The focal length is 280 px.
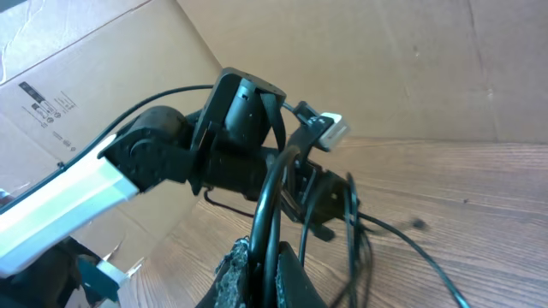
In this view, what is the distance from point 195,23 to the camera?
0.977 metres

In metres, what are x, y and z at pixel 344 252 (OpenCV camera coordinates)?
(0.148, 0.204, 0.563)

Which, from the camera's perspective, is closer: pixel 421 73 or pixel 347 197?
pixel 347 197

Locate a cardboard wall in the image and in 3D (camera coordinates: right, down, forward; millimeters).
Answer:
(86, 78), at (-597, -240, 891)

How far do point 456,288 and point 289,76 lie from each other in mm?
647

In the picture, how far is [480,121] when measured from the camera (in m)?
0.546

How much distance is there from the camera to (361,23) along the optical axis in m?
0.566

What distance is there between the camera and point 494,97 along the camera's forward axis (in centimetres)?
49.8

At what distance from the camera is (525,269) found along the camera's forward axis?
0.383 metres

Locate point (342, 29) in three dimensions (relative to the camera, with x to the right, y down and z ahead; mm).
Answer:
(156, -268, 604)

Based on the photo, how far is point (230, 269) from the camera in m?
0.071

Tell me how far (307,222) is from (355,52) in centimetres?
46.9

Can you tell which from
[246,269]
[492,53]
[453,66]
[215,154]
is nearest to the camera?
[246,269]

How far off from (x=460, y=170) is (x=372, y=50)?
1.000ft

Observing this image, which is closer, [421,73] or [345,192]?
[345,192]

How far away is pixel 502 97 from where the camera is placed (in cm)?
48.8

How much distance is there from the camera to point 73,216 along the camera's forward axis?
0.912 ft

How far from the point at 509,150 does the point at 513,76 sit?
0.491 ft
